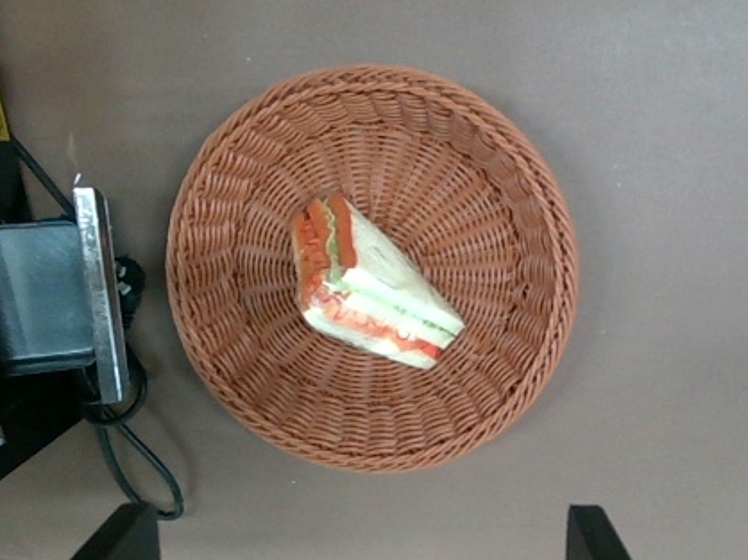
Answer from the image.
With the basket at (521,176) as the reference, is the sandwich at (373,285) down or up on screen? down
Going by the photo, to move the basket at (521,176) to where the sandwich at (373,285) is, would you go right or left? left
